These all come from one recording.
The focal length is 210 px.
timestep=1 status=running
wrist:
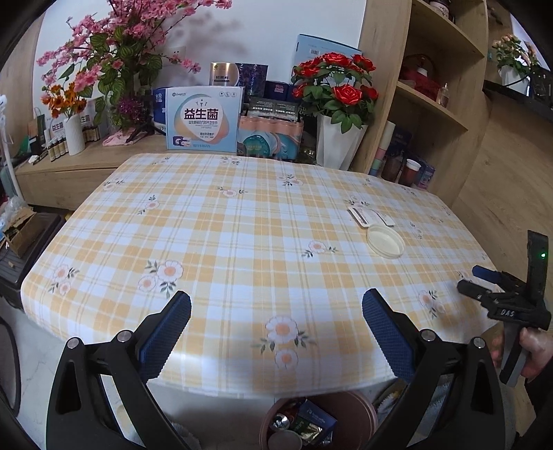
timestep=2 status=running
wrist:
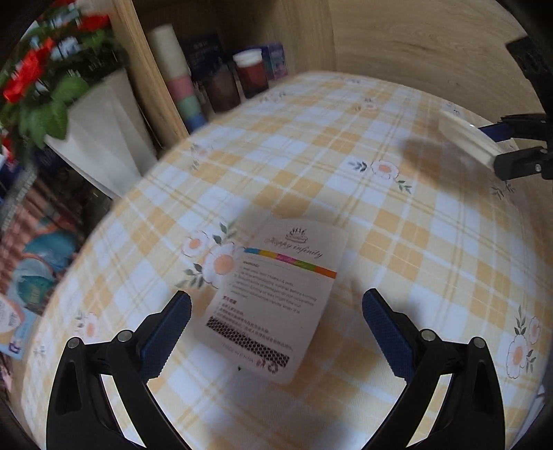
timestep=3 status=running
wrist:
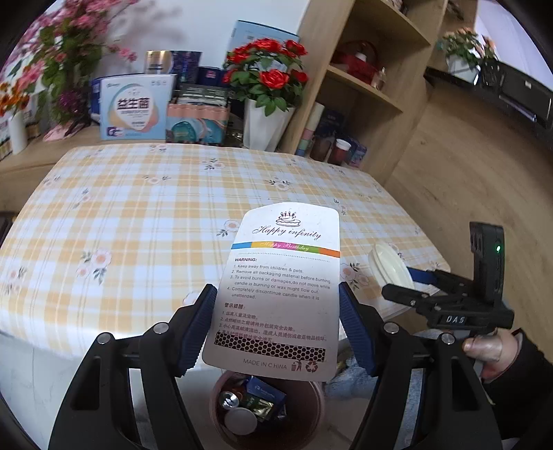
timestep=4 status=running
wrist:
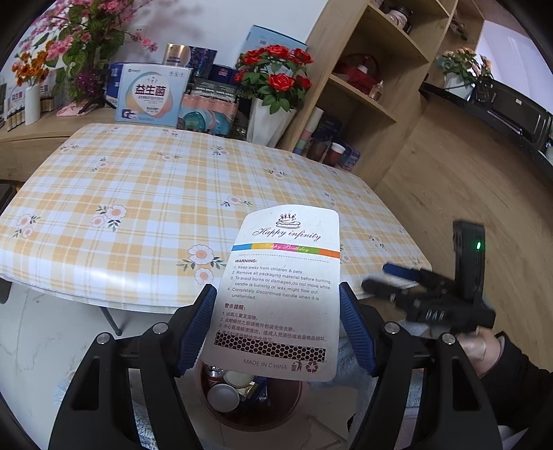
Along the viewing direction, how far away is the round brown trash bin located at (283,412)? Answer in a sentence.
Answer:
The round brown trash bin located at (283,412) appears at a camera distance of 36.9 cm.
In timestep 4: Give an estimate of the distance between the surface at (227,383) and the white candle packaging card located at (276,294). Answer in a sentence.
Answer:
In the real scene, the surface at (227,383) and the white candle packaging card located at (276,294) are separated by 56.2 cm, point to point.
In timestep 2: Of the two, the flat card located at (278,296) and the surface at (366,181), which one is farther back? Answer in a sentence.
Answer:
Comparing how far the flat card located at (278,296) and the surface at (366,181) are from the camera, the farther is the surface at (366,181).
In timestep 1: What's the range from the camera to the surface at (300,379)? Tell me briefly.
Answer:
The surface at (300,379) sits 19.8 cm from the camera.
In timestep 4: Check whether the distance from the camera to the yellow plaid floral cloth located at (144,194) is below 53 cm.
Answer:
yes
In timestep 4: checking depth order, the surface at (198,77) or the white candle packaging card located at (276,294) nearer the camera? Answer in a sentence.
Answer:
For the surface at (198,77) versus the white candle packaging card located at (276,294), closer to the camera is the white candle packaging card located at (276,294).
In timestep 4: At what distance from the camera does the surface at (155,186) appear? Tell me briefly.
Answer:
The surface at (155,186) sits 37.4 cm from the camera.
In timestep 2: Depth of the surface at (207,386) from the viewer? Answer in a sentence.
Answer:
Looking through the camera, the surface at (207,386) is about 10.8 cm away.
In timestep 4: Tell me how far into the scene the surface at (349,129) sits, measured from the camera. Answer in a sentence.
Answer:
Looking through the camera, the surface at (349,129) is about 106.1 cm away.
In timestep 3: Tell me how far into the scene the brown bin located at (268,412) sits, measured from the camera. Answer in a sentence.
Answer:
The estimated depth of the brown bin located at (268,412) from the camera is 43.5 cm.
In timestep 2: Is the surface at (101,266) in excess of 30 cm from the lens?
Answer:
no
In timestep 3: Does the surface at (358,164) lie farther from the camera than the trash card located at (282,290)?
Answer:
yes
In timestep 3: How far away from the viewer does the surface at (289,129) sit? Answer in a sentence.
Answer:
The surface at (289,129) lies at roughly 72.6 cm from the camera.
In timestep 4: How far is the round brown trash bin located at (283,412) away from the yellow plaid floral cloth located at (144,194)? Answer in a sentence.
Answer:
The distance separating the round brown trash bin located at (283,412) and the yellow plaid floral cloth located at (144,194) is roughly 56.9 cm.
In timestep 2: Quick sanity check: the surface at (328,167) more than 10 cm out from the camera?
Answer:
yes
